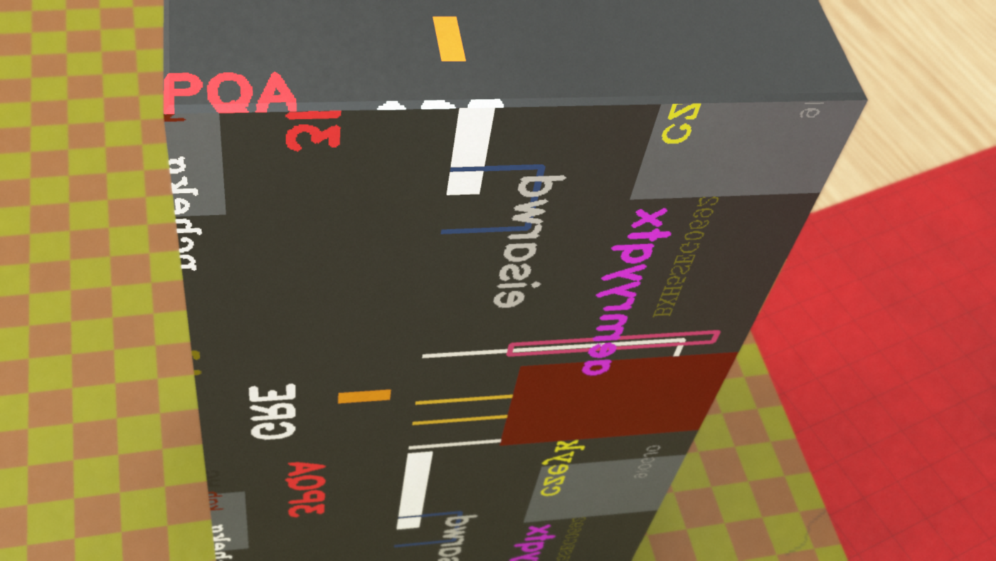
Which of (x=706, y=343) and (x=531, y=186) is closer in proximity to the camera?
(x=531, y=186)

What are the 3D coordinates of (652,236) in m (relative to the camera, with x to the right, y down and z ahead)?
(0.024, -0.007, 0.188)

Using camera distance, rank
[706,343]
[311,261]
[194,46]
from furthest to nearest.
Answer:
[706,343], [311,261], [194,46]

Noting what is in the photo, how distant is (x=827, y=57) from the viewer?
174 mm

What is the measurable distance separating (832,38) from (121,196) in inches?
9.48

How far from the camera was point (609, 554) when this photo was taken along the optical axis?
0.284 m

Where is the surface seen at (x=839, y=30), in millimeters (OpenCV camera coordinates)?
(453, -332, 1586)

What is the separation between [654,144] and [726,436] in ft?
0.583

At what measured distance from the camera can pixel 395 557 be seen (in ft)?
0.873

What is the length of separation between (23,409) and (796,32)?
0.732 ft

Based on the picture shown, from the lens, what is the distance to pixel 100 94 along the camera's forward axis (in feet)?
1.245

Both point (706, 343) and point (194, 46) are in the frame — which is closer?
point (194, 46)

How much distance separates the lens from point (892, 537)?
0.320 m

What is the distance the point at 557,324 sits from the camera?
20.3 centimetres

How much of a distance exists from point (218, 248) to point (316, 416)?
0.051 metres

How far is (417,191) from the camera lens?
0.558ft

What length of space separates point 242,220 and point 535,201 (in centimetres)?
4.2

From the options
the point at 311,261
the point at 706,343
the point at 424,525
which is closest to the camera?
the point at 311,261

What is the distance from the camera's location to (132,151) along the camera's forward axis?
367 millimetres

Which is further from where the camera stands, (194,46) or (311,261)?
(311,261)

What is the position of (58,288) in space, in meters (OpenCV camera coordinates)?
(-0.122, 0.002, 0.332)

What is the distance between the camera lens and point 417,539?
0.855 ft
